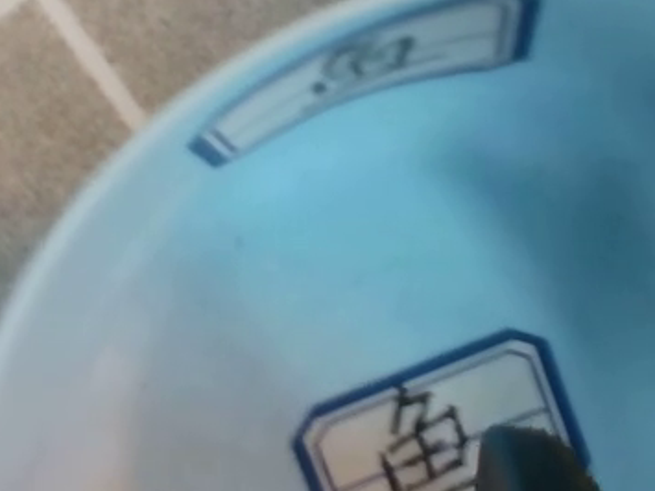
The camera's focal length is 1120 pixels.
Please tell me the depth of the bowl located at (x=214, y=383) as seen from the camera. I need it in centimetres. No need to be exact.
Answer: 15 cm.
which one closer to camera, the surface at (x=563, y=274) or the surface at (x=194, y=144)?
Answer: The surface at (x=194, y=144).
Work out how far the surface at (x=183, y=346) is from the camera's viewpoint. I need it in centimetres. No need to be exact.
Answer: 15 cm.
Using depth, how far is the surface at (x=495, y=368) from the bowl located at (x=214, y=383) (centimetres)? No need to be exact.
Answer: 4 cm.
In this photo, does the surface at (x=214, y=414) lie less than 10 cm from the point the shot was taken from?
Answer: No.
Distance of the surface at (x=115, y=434) from the lens (centimetres)? No need to be exact.
Answer: 14 cm.
